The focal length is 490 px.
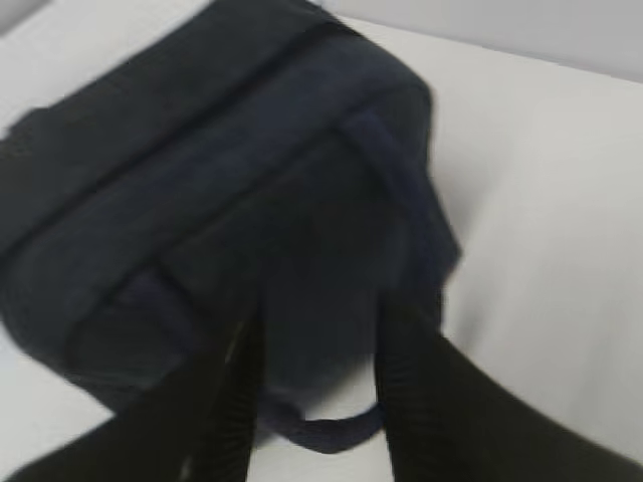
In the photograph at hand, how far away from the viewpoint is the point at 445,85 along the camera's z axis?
475 millimetres

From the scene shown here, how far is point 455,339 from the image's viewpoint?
12.68 inches

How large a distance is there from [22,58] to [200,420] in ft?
2.49

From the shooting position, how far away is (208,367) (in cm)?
8.4

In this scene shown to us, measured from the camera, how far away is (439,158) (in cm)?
42.1

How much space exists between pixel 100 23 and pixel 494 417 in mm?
764

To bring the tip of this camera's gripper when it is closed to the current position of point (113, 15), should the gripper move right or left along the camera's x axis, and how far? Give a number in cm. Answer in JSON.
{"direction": "left", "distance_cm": 29.3}

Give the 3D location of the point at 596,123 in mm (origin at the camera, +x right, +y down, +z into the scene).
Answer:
(224, -82, 409)

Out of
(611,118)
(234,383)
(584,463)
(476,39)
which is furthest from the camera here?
(476,39)

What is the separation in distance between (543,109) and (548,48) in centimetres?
7.3

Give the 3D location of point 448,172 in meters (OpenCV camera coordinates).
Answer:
(0.103, -0.042, 0.410)

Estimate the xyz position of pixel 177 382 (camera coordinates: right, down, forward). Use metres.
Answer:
(-0.024, 0.026, 0.080)

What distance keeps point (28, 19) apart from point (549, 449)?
2.926ft

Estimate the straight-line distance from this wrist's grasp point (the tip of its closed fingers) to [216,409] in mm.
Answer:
51

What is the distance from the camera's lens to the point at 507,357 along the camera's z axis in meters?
0.31

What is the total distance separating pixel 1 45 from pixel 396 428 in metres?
0.82

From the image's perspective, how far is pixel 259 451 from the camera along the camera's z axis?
30.7 cm

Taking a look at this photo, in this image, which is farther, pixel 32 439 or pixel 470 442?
pixel 32 439

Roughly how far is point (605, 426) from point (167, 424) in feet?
0.94

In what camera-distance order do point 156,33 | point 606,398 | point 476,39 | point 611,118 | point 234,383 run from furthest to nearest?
point 156,33 > point 476,39 > point 611,118 > point 606,398 > point 234,383

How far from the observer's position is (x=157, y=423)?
0.224 ft

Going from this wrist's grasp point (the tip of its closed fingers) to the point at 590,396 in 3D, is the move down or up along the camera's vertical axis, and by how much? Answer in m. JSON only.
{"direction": "down", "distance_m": 0.075}

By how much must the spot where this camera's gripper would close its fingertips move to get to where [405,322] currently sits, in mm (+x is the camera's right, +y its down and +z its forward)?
(18, -5, -22)

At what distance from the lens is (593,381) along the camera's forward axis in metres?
0.29

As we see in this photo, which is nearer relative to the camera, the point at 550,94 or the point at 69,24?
the point at 550,94

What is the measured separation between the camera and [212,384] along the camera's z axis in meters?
0.08
